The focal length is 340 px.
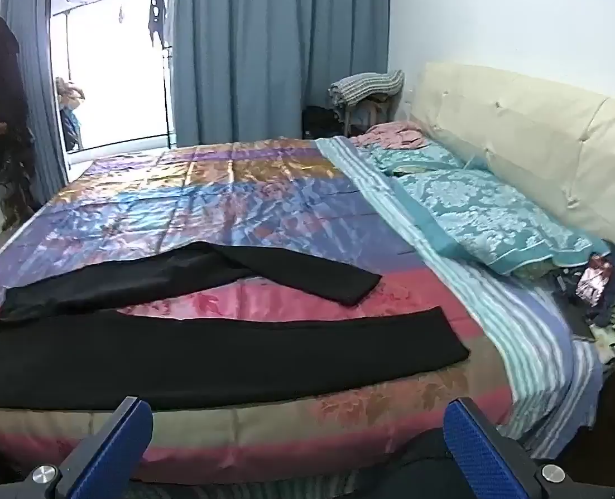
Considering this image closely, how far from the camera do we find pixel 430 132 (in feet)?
5.586

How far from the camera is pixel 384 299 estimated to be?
0.664 m

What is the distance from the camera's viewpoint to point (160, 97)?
3.124 metres

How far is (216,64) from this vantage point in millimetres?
2362

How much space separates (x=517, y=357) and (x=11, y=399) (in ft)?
2.875

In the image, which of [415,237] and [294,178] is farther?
[294,178]

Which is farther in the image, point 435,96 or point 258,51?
point 258,51

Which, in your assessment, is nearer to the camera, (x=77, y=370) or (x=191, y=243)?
(x=77, y=370)

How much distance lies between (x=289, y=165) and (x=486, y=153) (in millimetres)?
853

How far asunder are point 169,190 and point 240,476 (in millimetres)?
1049

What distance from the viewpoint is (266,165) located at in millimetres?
1491

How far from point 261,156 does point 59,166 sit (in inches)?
84.89

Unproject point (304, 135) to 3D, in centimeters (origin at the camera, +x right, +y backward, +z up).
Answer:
(-1.8, -266.7, 91.5)

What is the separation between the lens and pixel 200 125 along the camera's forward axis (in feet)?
8.333

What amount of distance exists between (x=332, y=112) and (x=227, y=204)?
1.984m

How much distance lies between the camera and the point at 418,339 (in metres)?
0.547

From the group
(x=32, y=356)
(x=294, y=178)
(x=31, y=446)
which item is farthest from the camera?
(x=294, y=178)

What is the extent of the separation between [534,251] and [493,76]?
0.962m

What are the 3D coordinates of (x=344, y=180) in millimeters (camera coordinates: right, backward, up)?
(143, -1333, 270)

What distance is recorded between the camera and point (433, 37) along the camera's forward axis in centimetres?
188.8

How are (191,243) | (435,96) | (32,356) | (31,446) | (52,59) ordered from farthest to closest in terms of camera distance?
1. (52,59)
2. (435,96)
3. (191,243)
4. (32,356)
5. (31,446)

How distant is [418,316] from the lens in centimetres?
60.2

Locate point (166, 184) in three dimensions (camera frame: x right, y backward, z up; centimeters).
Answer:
(-55.2, -127.9, 27.3)
